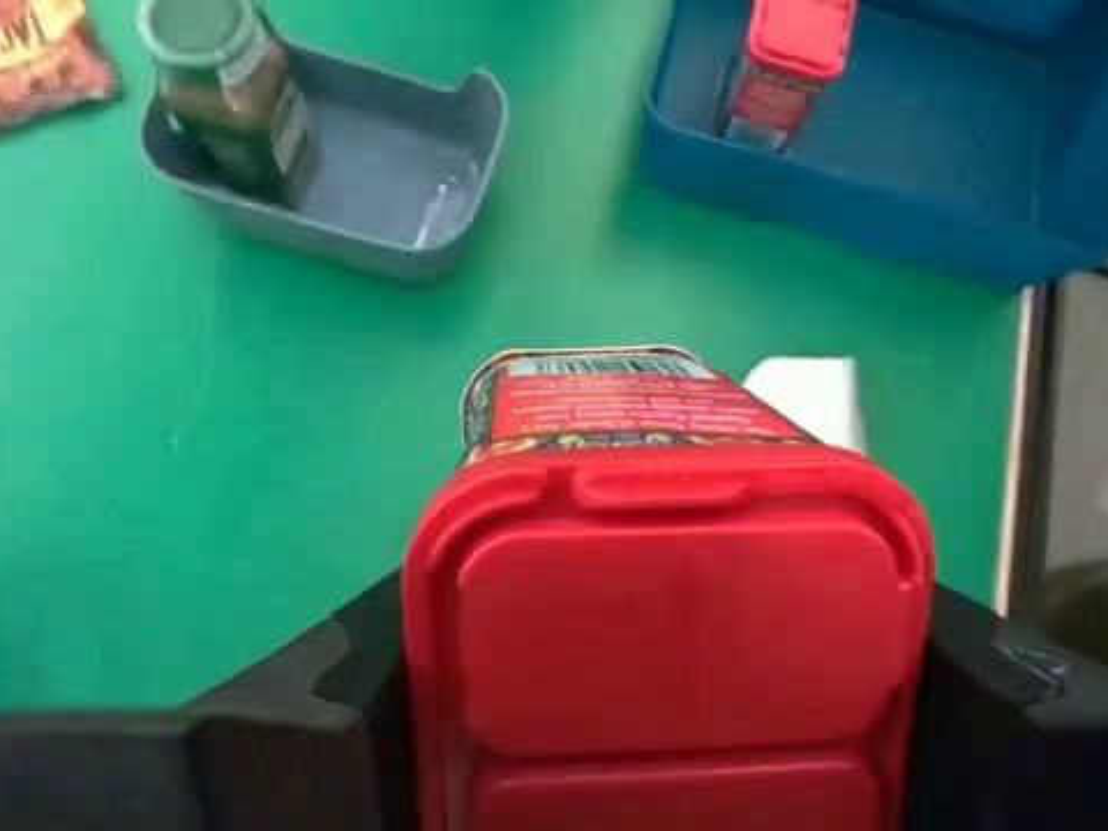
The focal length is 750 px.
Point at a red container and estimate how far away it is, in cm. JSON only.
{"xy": [670, 569], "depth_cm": 6.0}
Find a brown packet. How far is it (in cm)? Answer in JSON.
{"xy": [24, 49], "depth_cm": 38.4}
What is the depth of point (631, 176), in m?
0.420
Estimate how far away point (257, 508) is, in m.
0.354
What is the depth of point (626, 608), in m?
0.060
